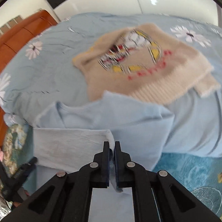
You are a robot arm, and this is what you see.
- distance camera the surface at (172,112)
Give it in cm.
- 15.1cm.
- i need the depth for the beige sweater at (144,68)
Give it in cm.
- 22.6cm.
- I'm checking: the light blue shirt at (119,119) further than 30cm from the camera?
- No.
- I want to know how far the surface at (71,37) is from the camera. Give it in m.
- 0.547m.
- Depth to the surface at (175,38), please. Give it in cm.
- 21.4cm.
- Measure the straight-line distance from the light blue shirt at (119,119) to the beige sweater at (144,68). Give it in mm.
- 145mm.
